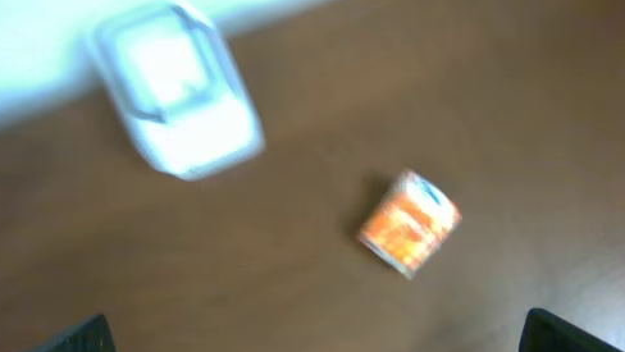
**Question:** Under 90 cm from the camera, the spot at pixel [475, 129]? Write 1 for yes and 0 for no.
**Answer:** 1

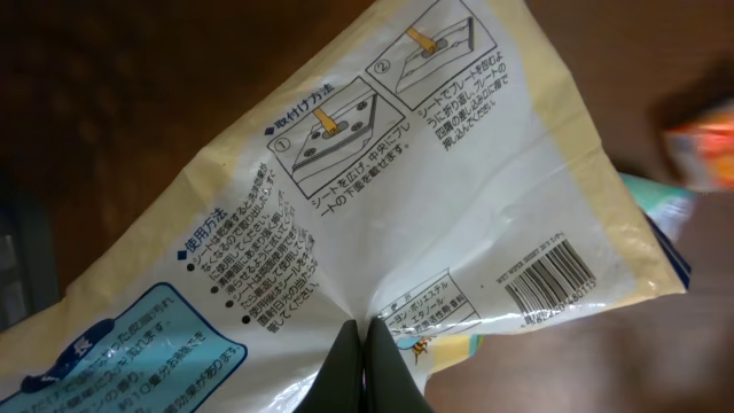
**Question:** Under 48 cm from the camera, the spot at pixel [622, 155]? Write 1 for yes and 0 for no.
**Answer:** 1

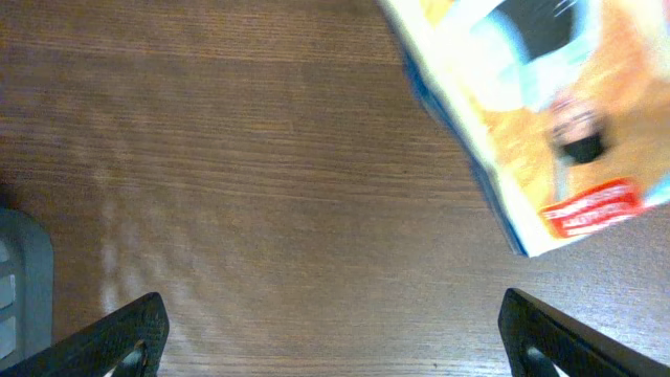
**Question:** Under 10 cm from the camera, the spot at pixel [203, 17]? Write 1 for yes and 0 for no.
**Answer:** 0

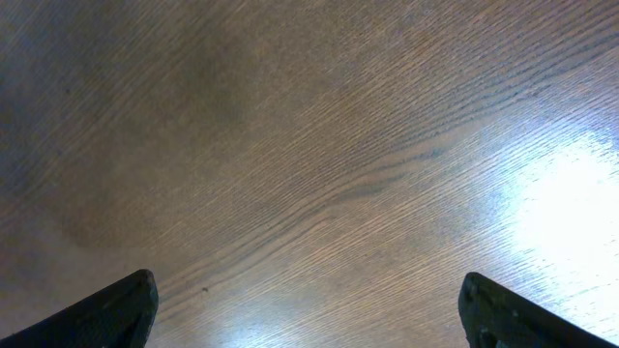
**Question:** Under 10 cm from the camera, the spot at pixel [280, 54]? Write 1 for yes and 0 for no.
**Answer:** 0

